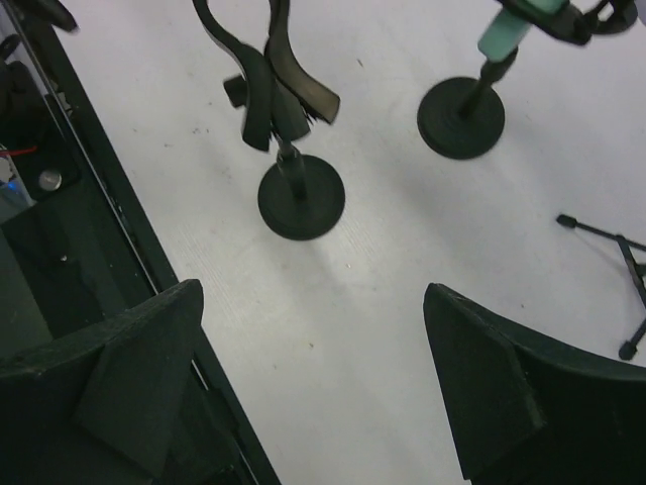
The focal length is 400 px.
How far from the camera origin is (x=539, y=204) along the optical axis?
0.494 m

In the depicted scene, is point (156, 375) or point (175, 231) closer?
point (156, 375)

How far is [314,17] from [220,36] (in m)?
0.426

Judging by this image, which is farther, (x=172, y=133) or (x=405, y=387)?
(x=172, y=133)

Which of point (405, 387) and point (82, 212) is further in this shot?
point (82, 212)

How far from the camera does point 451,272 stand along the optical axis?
0.485 m

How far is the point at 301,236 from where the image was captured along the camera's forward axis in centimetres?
49.4

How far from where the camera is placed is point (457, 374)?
11.3 cm

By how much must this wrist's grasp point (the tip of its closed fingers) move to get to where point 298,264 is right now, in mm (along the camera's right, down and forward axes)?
(-25, 10, 346)

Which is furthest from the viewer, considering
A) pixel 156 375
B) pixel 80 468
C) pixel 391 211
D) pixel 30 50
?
pixel 30 50

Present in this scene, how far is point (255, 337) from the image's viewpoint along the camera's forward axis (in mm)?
483

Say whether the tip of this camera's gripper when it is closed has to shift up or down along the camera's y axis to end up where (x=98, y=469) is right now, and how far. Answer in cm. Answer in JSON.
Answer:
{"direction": "down", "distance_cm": 2.8}

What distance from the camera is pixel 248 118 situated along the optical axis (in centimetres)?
19.6

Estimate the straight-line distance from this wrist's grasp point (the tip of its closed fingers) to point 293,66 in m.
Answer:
0.112

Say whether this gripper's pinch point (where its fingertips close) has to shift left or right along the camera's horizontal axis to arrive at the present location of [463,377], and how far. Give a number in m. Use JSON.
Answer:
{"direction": "right", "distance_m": 0.042}

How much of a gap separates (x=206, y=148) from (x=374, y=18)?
0.957 feet

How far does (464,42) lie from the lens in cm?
53.2

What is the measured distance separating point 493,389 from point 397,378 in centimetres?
40.1

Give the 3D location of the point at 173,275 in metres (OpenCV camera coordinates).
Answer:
(-0.187, 0.043, 0.502)

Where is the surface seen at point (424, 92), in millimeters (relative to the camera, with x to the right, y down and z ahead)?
(137, -197, 524)

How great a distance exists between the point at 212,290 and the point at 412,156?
12.01 inches

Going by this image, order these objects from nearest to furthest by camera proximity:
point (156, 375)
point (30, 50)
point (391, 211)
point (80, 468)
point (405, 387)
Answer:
point (80, 468) → point (156, 375) → point (405, 387) → point (391, 211) → point (30, 50)

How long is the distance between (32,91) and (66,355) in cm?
62.1

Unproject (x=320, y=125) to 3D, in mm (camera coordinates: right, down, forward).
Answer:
(-1, -151, 523)

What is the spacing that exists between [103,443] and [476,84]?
465 millimetres

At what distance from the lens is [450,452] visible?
1.485 ft

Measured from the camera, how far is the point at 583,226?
0.472 metres
